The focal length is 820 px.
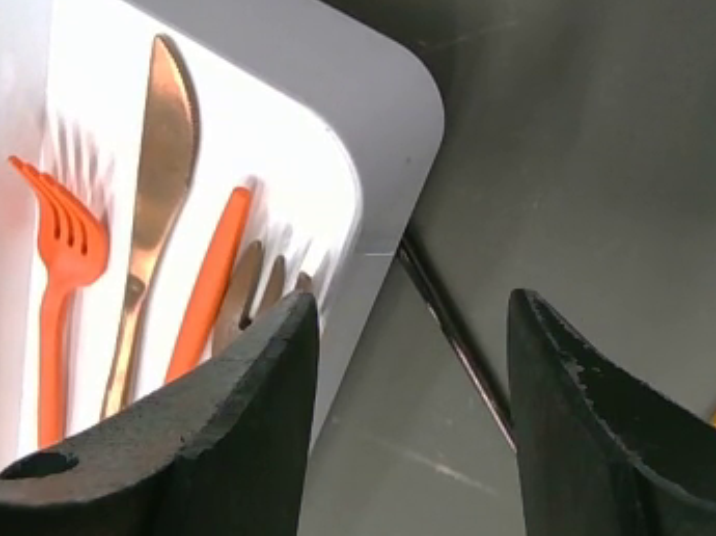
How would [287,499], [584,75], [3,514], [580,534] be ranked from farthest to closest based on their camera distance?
[584,75] → [287,499] → [580,534] → [3,514]

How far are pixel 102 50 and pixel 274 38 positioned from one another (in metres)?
0.070

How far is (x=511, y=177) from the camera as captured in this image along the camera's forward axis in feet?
0.562

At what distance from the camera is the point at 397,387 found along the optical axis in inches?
8.55

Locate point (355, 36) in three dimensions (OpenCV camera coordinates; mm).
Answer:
(0, -45, 155)

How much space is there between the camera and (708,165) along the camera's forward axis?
0.495 ft

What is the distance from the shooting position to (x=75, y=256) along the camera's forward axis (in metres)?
0.233

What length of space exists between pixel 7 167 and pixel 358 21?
106 mm

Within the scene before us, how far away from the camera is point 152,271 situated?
22.5cm

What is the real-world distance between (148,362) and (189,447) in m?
0.173

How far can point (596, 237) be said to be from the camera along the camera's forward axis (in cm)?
16.9

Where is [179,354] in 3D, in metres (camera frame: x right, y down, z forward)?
(-0.049, 0.024, 0.235)

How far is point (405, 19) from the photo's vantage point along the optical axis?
164 millimetres

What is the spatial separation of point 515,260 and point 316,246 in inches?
1.89

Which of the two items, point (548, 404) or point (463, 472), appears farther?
point (463, 472)

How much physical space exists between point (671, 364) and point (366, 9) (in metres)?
0.102

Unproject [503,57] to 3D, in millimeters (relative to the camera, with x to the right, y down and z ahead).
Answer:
(29, -42, 159)

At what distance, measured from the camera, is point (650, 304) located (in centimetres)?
17.1

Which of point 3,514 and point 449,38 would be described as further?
point 449,38

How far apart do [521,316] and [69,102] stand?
0.137 meters

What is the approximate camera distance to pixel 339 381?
22.0cm

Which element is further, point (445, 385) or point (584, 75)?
point (445, 385)

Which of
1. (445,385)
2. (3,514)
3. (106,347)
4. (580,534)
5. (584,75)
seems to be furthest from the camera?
(106,347)
